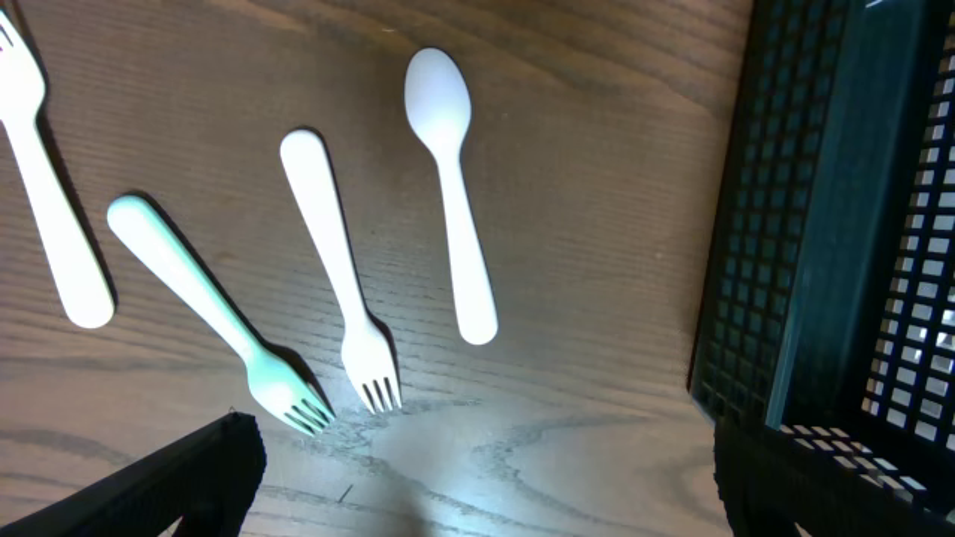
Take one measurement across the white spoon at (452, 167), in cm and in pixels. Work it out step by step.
Physical span ≈ 15.9 cm
Endpoints: (424, 49), (493, 335)
Span in the image = √((493 - 424)² + (335 - 49)²) = 294 px
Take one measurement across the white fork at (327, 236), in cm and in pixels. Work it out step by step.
Physical span ≈ 16.0 cm
Endpoints: (293, 131), (384, 409)
Span in the image = √((384 - 293)² + (409 - 131)²) = 293 px
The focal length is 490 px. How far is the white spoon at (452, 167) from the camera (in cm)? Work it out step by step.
Distance from the camera = focal length × physical span / span in the image = 490 × 15.9 / 294 = 26.5 cm
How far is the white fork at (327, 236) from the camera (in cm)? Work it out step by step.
Distance from the camera = focal length × physical span / span in the image = 490 × 16.0 / 293 = 26.8 cm
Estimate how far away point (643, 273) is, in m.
0.28
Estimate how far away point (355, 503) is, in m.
0.28
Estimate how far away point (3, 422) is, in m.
0.26
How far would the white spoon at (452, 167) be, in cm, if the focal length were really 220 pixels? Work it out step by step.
Distance from the camera = focal length × physical span / span in the image = 220 × 15.9 / 294 = 11.9 cm
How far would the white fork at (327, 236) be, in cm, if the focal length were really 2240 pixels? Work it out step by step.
Distance from the camera = focal length × physical span / span in the image = 2240 × 16.0 / 293 = 122.3 cm
